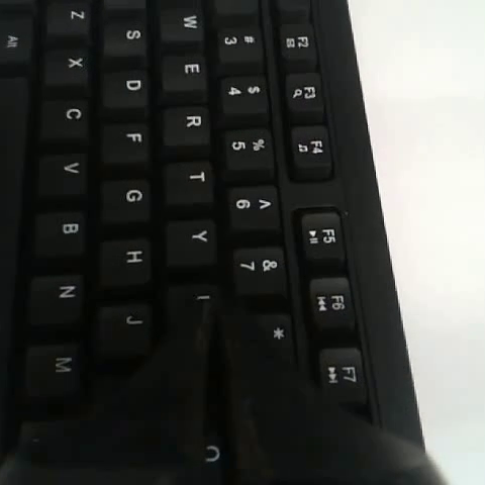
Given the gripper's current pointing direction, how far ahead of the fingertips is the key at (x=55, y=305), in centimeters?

Around 2.1 cm to go.

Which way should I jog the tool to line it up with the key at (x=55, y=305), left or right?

Left for the key at (x=55, y=305).

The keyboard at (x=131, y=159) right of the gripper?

no

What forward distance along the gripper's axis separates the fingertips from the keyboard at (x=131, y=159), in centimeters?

4.8 cm in the pointing direction.

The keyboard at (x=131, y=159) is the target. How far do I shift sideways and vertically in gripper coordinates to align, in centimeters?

It's 2.4 cm to the left and 3.8 cm up in the gripper's frame.

